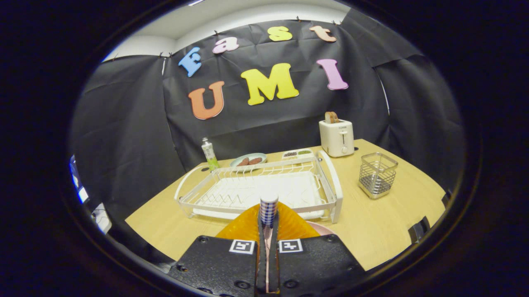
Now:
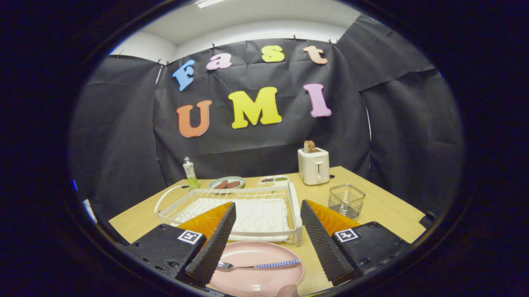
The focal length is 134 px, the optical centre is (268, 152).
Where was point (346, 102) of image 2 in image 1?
[361, 76]
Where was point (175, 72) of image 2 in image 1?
[181, 61]
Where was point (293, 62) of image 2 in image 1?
[302, 40]
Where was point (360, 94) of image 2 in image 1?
[373, 70]
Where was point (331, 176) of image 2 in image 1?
[355, 148]
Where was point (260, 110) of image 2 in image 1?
[275, 85]
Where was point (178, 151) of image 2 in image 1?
[195, 134]
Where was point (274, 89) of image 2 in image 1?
[287, 65]
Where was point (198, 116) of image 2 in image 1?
[211, 97]
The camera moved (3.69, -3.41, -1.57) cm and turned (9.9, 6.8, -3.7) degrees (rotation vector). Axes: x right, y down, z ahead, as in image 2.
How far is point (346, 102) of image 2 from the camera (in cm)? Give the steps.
Match in image 1: (361, 76)
Lens distortion: too large to triangulate
Estimated depth ≈ 83.6 cm
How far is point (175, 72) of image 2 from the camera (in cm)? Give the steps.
Match in image 1: (181, 61)
Lens distortion: too large to triangulate
Estimated depth ≈ 80.6 cm
